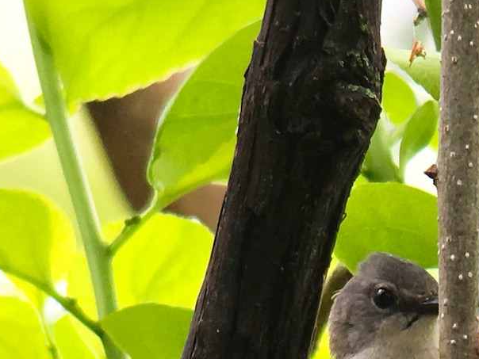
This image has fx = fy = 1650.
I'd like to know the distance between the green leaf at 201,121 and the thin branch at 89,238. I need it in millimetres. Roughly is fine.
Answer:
about 43mm
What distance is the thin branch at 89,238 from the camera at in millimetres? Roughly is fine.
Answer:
about 367mm
